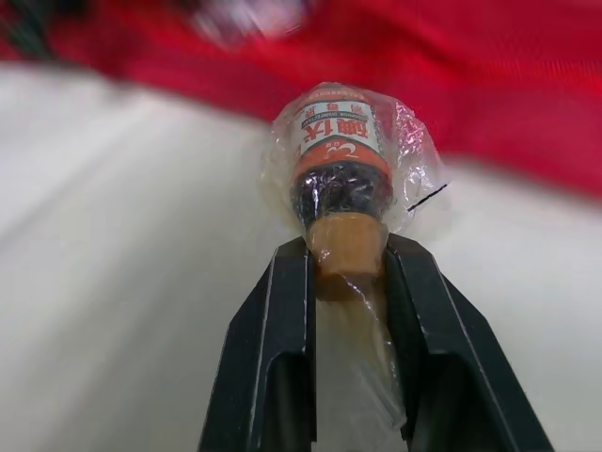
What's the camera's distance to the small brown bottle at x=338, y=169?
Answer: roughly 0.092 m
How far does the spot at pixel x=355, y=156 lie from the point of view of this shot?
Answer: roughly 0.094 m
What is the Euclidean distance between the spot at pixel x=284, y=296 and the small brown bottle at x=338, y=169?
Answer: roughly 0.039 m
